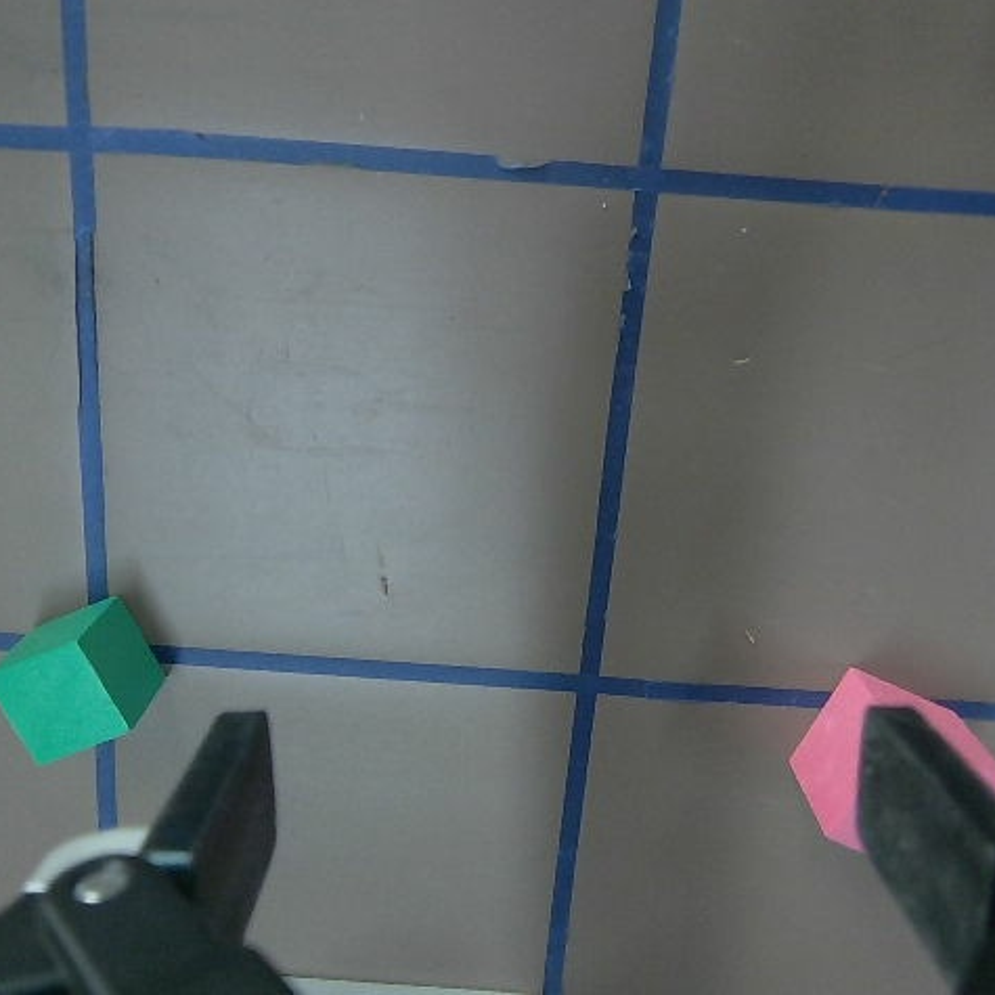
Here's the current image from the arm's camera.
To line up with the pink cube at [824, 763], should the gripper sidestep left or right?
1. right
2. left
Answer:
1. right
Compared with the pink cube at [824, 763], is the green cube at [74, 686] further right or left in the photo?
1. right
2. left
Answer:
2. left
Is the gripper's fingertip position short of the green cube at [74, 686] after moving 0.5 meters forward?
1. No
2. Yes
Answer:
1. No
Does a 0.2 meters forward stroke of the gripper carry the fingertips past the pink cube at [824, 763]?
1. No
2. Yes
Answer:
1. No
